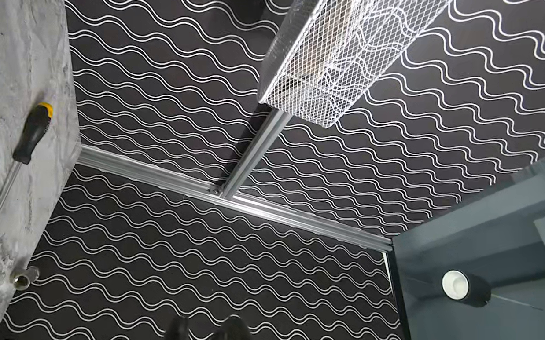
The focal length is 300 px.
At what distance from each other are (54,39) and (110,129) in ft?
0.97

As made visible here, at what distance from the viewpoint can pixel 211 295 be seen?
2.300ft

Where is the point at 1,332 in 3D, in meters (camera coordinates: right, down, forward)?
(-0.500, 0.286, 0.459)

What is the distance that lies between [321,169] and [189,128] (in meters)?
0.34

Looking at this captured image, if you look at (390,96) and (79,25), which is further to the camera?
(390,96)

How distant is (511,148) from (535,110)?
0.10 m

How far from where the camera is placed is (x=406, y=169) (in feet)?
2.53

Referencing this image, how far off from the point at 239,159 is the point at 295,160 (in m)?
0.13

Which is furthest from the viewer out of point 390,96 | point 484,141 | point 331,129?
point 484,141

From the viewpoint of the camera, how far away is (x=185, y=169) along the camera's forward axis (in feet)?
2.53

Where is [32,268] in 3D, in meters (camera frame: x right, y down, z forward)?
(-0.434, 0.170, 0.461)

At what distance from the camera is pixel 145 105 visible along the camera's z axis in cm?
59.2

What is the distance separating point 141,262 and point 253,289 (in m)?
0.29

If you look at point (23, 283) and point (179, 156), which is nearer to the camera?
point (23, 283)

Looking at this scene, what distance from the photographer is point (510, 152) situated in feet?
2.41

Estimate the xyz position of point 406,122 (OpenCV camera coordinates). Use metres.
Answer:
(0.255, -0.088, 0.656)

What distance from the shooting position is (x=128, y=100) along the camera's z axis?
57.8 cm

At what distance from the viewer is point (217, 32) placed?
0.48 meters

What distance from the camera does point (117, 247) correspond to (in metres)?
0.64

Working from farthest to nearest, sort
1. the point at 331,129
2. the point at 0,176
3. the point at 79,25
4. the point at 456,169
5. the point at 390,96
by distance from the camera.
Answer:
the point at 456,169 → the point at 331,129 → the point at 390,96 → the point at 79,25 → the point at 0,176

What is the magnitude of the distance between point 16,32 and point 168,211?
537 millimetres

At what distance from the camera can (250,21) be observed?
1.533 feet

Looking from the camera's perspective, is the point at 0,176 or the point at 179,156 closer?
the point at 0,176
